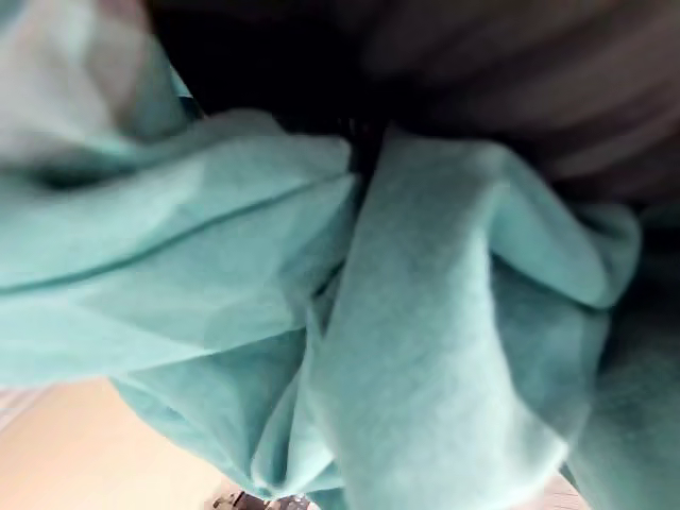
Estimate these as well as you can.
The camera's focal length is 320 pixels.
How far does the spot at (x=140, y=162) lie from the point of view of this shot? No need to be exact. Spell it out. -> Five centimetres
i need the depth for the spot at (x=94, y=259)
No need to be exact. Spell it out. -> Five centimetres
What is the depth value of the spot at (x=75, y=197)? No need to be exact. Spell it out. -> Five centimetres
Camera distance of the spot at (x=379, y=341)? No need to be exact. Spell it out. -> Five centimetres
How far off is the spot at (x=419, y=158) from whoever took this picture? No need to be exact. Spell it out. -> Five centimetres
